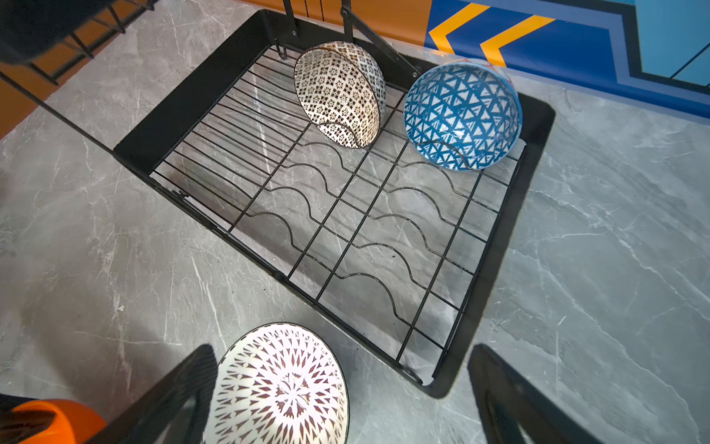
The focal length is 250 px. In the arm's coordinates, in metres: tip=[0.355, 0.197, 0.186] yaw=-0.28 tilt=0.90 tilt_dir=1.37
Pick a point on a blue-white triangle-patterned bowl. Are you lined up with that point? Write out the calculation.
Blue-white triangle-patterned bowl: pixel (462, 102)
Going straight down, the gripper lands at: (361, 343)
Offset right in the picture ≈ 0.127 m
Offset up in the picture ≈ 0.235 m
Picture right, in the arm's axes = (cos(yaw), sin(yaw)) = (cos(-0.28), sin(-0.28)) = (0.961, -0.276)
Picture up, in the arm's axes = (-sin(yaw), cos(yaw)) = (0.276, 0.961)
Move = offset right · picture right + offset up · picture up = 0.127 · (0.961, -0.276) + 0.235 · (0.276, 0.961) = (0.187, 0.191) m
New position = tip + move = (0.355, 0.197) + (0.187, 0.191) = (0.542, 0.388) m
Distance to move = √(0.187² + 0.191²) = 0.267 m
Lined up (within 0.02 m)? 0.267 ≥ 0.02, so no
